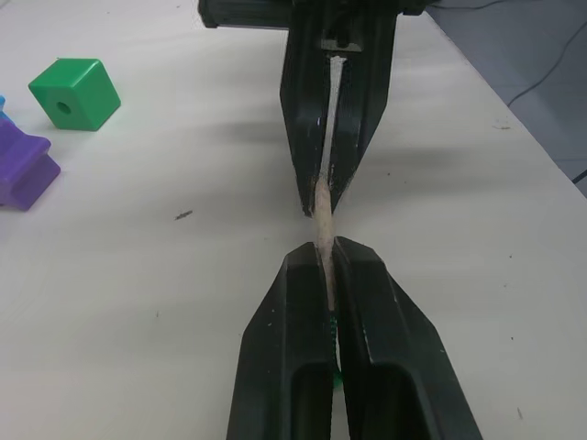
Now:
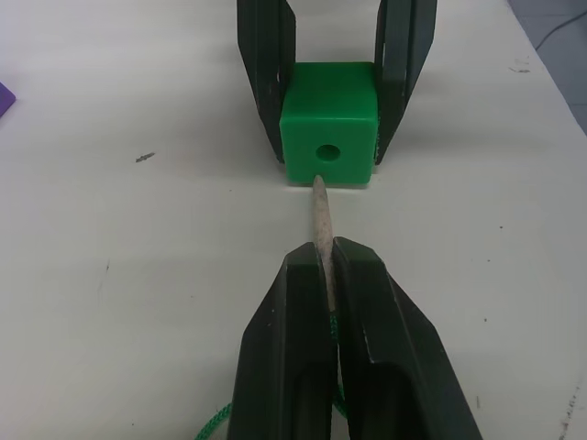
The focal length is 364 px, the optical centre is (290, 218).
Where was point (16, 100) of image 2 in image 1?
[60, 172]
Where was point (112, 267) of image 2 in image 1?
[162, 314]
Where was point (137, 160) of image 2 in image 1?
[176, 218]
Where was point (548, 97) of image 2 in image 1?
[529, 148]
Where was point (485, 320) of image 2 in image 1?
[510, 339]
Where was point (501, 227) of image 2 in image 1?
[509, 258]
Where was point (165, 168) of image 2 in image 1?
[203, 224]
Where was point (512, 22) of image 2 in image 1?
[487, 90]
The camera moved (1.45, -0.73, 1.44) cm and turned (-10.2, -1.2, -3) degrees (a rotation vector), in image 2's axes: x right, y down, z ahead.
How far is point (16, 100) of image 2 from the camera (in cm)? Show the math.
In image 1: (60, 172)
Lens distortion: small
Corrected for the turn = (60, 172) rotated by (10.2, 1.2, 3) degrees = (66, 93)
Disparity in x = 66 − 16 = 50 px
Pixels from centre = 66 − 290 = -224 px
Depth = (focal length × move right − pixels from centre × move ahead) / disparity = (364 × 1.45 − (-224) × 1.44) / 50 = (527.8 − (-322.56)) / 50 = 850.36 / 50 = 17.0 cm
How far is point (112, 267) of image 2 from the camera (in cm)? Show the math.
In image 1: (162, 314)
Lens distortion: small
Corrected for the turn = (162, 314) rotated by (10.2, 1.2, 3) degrees = (171, 240)
Disparity in x = 171 − 112 = 59 px
Pixels from centre = 171 − 290 = -119 px
Depth = (focal length × move right − pixels from centre × move ahead) / disparity = (364 × 1.45 − (-119) × 1.44) / 59 = (527.8 − (-171.36)) / 59 = 699.16 / 59 = 11.9 cm
